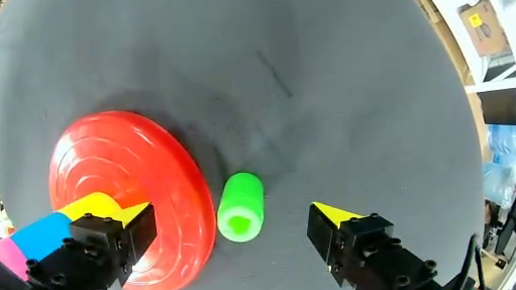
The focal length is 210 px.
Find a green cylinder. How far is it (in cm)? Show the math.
Position in the image: (241, 216)
Edges: (218, 207), (263, 207)
Apparent span = 263 - 218 = 45 px
Physical span ≈ 2.3 cm
Distance = focal length · physical span / apparent span = 210 · 2.3 / 45 = 10.7 cm
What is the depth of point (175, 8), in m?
0.147
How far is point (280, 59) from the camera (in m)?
0.143
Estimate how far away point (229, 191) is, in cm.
12.0
